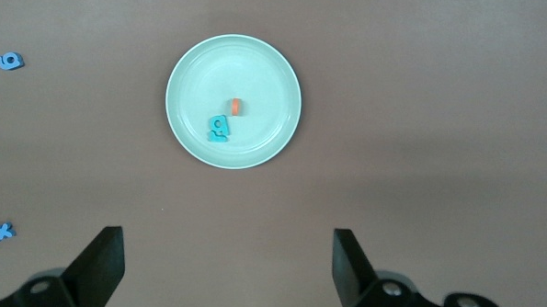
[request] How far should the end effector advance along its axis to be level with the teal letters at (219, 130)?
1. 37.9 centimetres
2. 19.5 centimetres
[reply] 1
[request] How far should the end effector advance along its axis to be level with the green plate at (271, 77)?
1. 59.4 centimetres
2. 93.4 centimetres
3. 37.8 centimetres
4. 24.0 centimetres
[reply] 3
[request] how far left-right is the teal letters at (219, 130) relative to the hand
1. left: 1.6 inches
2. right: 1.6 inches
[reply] 1
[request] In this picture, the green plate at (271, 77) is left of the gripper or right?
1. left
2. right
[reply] 2
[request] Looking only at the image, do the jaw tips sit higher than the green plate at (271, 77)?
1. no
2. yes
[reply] 1
